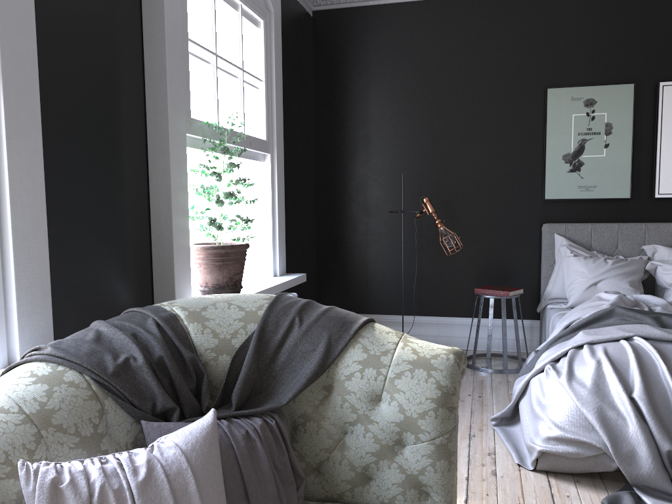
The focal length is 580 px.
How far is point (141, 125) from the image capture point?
308 centimetres

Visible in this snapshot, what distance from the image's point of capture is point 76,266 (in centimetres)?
260

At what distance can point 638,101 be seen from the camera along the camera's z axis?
17.8ft

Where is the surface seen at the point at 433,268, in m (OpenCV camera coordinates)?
(1.01, 0.05, 6.03)

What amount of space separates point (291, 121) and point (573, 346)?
3253mm

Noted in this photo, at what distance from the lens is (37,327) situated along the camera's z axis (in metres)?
2.19

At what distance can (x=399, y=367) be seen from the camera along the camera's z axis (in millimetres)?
2072

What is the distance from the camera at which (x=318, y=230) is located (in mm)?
6296

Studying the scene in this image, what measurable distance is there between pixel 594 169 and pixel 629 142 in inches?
15.1

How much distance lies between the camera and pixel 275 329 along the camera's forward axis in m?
2.13

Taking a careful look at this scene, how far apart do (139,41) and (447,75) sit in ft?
11.7

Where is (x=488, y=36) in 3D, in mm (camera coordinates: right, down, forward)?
(1492, -2222, 5691)

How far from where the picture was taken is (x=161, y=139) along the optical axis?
3.10 meters

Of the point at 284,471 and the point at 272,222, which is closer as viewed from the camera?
the point at 284,471

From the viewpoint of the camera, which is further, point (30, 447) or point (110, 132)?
point (110, 132)

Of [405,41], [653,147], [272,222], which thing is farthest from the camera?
[405,41]

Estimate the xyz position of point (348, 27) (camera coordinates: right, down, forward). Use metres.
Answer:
(0.13, -2.44, 6.01)

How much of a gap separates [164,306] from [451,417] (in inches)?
42.9

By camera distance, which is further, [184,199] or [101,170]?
[184,199]

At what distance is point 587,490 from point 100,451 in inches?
97.6

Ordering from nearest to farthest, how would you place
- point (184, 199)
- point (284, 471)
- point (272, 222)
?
point (284, 471) → point (184, 199) → point (272, 222)

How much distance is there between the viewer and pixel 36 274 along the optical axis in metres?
2.18

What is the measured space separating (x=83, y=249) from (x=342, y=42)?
167 inches
